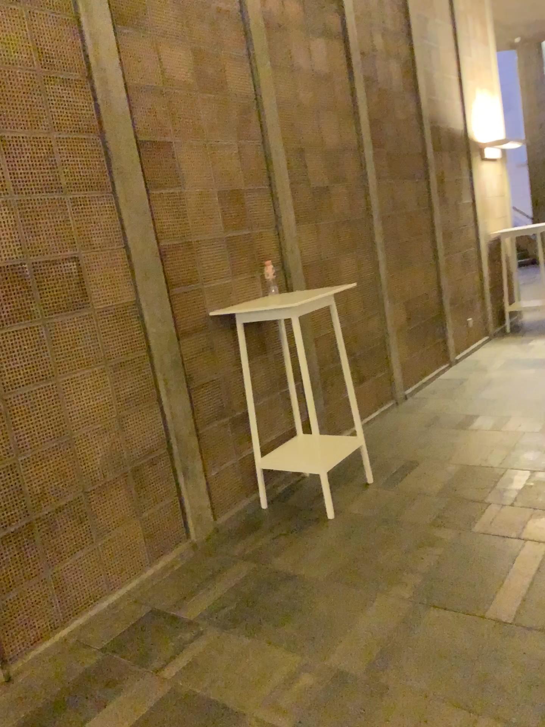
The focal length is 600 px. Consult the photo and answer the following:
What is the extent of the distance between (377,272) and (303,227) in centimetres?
97

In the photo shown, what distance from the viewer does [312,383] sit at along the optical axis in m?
4.07

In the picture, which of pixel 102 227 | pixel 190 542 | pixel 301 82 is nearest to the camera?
pixel 102 227

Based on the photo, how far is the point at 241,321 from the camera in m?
3.08

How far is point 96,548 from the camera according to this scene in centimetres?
268

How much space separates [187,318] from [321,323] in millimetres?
1168

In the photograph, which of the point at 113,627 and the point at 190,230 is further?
the point at 190,230

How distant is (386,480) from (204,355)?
1316 mm

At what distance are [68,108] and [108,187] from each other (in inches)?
14.4

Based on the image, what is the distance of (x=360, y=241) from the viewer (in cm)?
465

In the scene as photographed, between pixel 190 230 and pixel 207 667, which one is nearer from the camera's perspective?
pixel 207 667

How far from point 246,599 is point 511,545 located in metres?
1.18

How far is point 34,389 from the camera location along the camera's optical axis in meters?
2.46

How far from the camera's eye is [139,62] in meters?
2.97

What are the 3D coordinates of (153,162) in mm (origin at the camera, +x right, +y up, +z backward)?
(-586, 962, -3006)

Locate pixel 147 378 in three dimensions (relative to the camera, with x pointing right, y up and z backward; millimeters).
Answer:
(-603, -108, -2949)

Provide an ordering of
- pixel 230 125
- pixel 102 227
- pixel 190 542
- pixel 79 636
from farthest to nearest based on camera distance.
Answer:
1. pixel 230 125
2. pixel 190 542
3. pixel 102 227
4. pixel 79 636

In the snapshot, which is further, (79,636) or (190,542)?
(190,542)

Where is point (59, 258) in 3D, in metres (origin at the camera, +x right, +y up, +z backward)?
(-0.90, 0.41, -2.57)

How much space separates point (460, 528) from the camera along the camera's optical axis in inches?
114

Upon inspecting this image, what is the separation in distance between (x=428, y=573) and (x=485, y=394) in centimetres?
270

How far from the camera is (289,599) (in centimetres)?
257

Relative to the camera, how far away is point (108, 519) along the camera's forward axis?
108 inches
